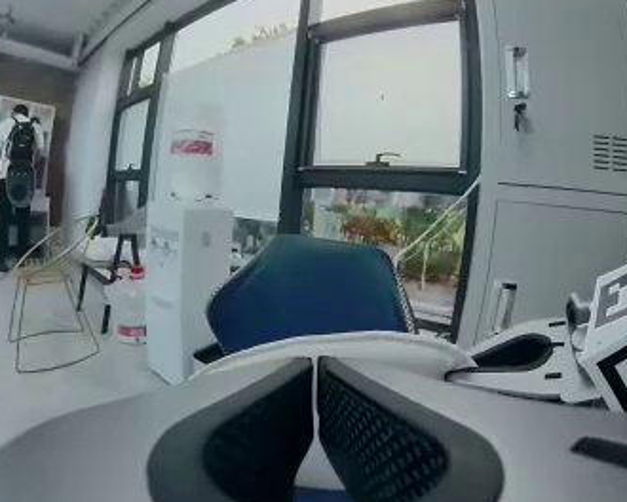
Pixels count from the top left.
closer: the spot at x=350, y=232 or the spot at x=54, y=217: The spot at x=350, y=232
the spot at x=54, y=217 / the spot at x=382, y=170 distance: 4.36m
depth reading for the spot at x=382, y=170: 1.34m
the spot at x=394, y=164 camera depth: 1.34m
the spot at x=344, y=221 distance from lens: 1.60m
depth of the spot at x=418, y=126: 1.25m
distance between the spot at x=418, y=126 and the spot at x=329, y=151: 0.50m
